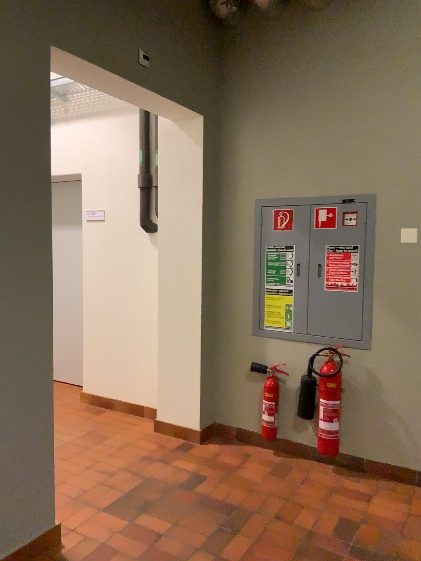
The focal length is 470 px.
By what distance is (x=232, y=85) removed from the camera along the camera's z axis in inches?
130

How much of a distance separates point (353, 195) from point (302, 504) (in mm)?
1826

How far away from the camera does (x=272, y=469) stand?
2.93 meters

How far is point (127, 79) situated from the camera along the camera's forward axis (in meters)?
2.51

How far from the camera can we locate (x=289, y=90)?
121 inches

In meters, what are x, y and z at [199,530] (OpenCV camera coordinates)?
(-0.05, 1.27, 2.31)

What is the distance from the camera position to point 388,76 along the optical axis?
2.75 m

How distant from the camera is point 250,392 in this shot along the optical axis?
3.35 metres

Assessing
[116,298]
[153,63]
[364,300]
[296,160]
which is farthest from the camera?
[116,298]

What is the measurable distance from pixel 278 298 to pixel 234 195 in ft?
2.62

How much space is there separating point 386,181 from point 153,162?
1631mm

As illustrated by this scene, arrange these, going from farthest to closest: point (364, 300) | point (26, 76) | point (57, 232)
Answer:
1. point (57, 232)
2. point (364, 300)
3. point (26, 76)

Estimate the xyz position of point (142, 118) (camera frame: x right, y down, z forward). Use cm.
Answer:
(-49, -113, 338)

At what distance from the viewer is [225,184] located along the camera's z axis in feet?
11.0

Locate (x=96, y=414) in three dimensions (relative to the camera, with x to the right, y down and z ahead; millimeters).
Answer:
(-927, 1147, 3818)

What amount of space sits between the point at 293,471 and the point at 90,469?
1.27 meters

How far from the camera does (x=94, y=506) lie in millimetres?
2504

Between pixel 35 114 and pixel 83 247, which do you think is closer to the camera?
pixel 35 114

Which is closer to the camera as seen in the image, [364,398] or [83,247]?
[364,398]

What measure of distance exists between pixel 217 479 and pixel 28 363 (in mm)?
1416

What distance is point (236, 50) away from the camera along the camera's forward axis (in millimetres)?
3262

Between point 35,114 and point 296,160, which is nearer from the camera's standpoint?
point 35,114

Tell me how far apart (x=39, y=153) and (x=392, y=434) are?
8.25 ft
